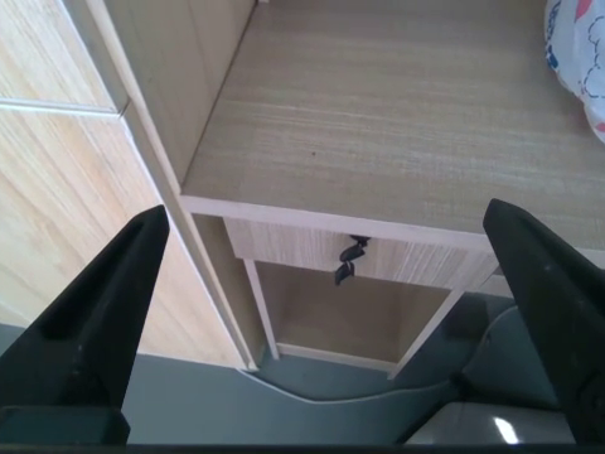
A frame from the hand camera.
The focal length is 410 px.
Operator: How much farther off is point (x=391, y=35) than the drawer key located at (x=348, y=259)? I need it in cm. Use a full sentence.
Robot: The distance from the camera to point (x=391, y=35) exceeds that to the drawer key located at (x=348, y=259) by 8.4 centimetres.
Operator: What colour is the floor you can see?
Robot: The floor is a greyish blue-green.
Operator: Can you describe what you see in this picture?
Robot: Two black gripper fingers frame a light wood-grain desk with a drawer that has a dark key-like object on its front, beside a pale wooden cabinet, with a patterned white item at the upper right and a cable on the floor.
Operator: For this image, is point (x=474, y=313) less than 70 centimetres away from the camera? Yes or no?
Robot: no
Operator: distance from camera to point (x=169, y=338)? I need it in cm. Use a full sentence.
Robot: The camera sees point (x=169, y=338) at a depth of 73.0 centimetres.
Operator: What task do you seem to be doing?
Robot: Possibly opening or closing a drawer
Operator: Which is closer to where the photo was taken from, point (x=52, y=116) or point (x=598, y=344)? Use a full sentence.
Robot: Point (x=52, y=116) and point (x=598, y=344) differ in depth, and the closer of them is point (x=598, y=344).
